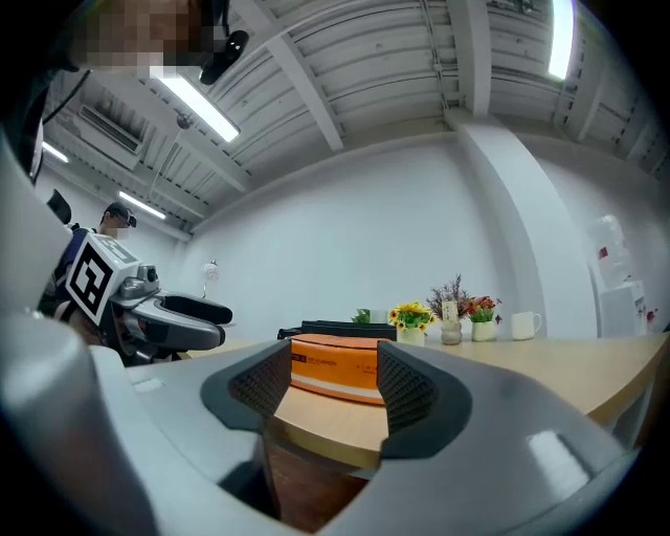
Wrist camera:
**Question:** Figure out whether the tissue box seen at (335,366) or the spot at (379,144) is nearer the camera.
**Answer:** The tissue box seen at (335,366)

**Question:** Quick one: depth of the spot at (380,373) (m)? Roughly is fine.
**Answer:** 0.1 metres

**Question:** Work out how far the spot at (232,266) is from the tissue box seen at (335,366). In m, please. Roughly is fine.
**Answer:** 2.4 metres

**Question:** Is the spot at (337,304) nearer the camera than the spot at (195,286) is? (Y/N)
**Answer:** Y

**Question:** depth of the spot at (296,360)
In m, please. Roughly is fine.
**Answer:** 0.2 metres

**Question:** Estimate the camera's range to the spot at (285,164). In m, please. Roughly is fine.
**Answer:** 2.1 metres

**Question:** How far does the camera sit from the spot at (232,266) (m)? Roughly is fine.
**Answer:** 2.1 metres

